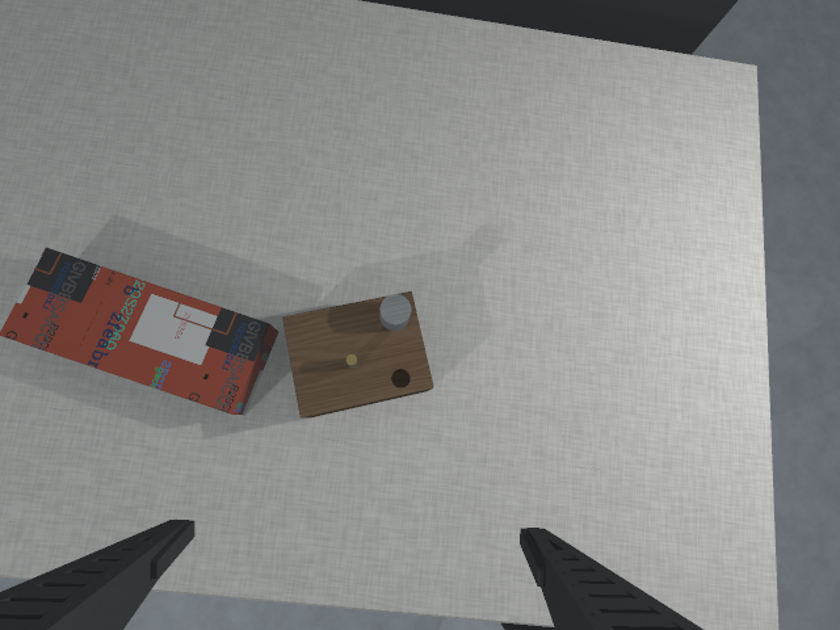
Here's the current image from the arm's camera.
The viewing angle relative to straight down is 13°.
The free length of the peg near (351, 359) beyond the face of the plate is 2.3 cm.
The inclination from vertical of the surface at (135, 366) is 90°.
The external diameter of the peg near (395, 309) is 2.4 cm.
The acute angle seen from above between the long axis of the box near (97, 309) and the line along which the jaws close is 17°.
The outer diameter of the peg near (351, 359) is 0.8 cm.
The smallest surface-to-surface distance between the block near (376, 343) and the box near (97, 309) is 1.3 cm.
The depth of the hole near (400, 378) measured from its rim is 2.5 cm.
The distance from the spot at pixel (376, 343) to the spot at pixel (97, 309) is 22.7 cm.
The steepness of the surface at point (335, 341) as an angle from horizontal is 0°.
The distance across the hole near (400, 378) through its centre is 1.5 cm.
